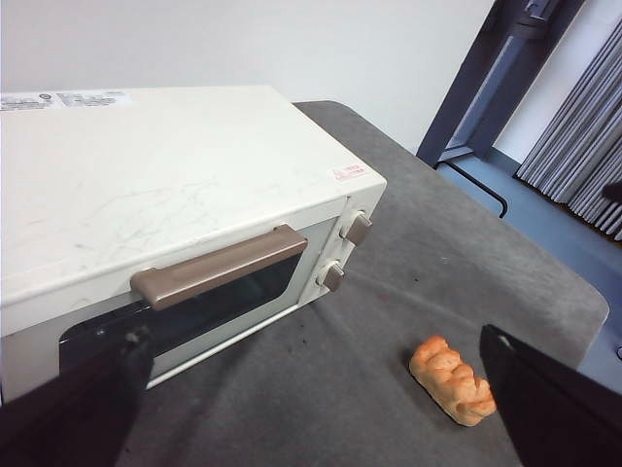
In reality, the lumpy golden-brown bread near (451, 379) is 59 mm wide.
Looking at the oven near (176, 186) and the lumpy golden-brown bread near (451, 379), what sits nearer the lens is the oven.
